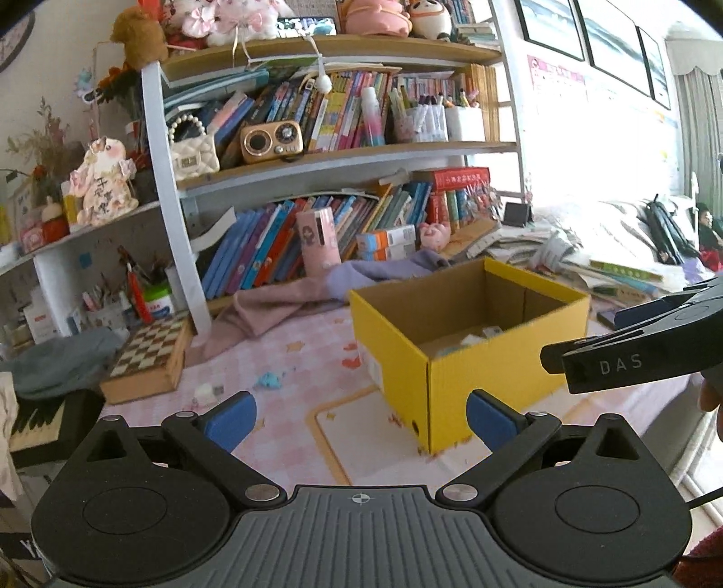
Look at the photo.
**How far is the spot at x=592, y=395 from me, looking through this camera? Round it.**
35 centimetres.

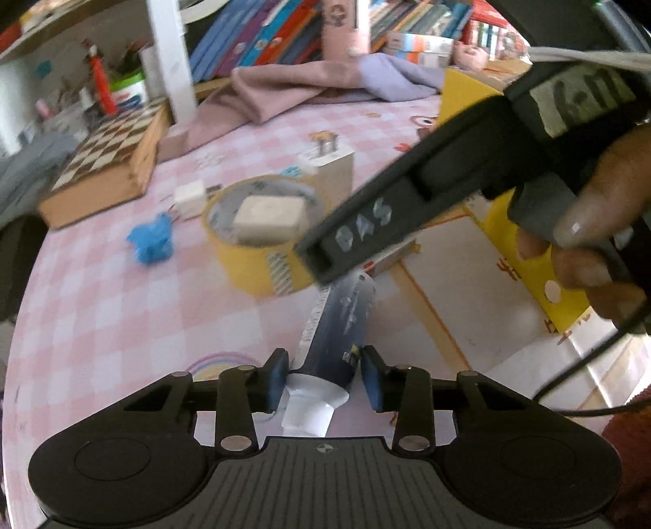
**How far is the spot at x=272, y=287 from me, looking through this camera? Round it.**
20 centimetres.

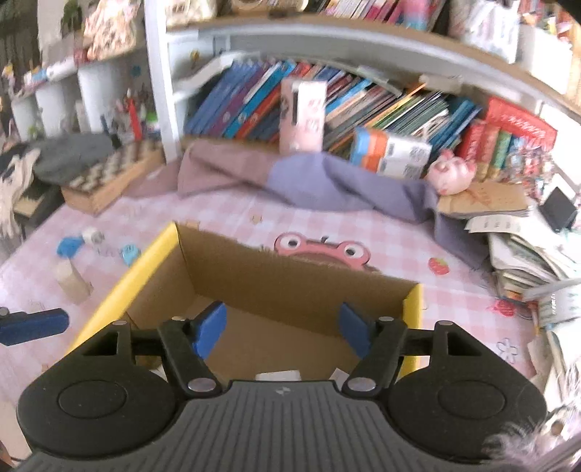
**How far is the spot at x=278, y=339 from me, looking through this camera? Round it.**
30 centimetres.

